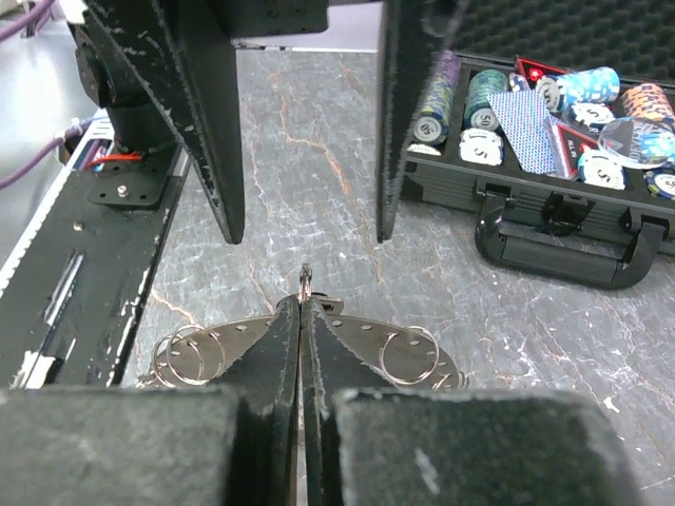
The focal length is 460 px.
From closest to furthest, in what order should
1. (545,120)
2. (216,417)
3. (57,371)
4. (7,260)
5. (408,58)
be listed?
(216,417)
(408,58)
(57,371)
(7,260)
(545,120)

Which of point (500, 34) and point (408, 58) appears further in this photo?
point (500, 34)

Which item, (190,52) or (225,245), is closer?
(190,52)

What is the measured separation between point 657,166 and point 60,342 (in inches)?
20.08

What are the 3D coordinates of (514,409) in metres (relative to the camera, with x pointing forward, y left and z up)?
(0.034, -0.013, -0.011)

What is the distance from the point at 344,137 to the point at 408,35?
0.404m

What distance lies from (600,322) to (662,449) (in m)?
0.097

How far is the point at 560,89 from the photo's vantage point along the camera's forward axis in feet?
1.508

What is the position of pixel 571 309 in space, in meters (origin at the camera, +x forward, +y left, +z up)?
(0.382, -0.189, -0.046)

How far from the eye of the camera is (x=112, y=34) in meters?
0.115

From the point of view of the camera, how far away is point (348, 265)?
39.9 centimetres

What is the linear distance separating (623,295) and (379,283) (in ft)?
0.668

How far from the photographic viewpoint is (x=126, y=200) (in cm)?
42.3

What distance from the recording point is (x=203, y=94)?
0.443 ft

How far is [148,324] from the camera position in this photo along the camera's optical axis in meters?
0.350

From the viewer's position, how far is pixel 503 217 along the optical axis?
1.385ft

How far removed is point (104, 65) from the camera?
0.369 m
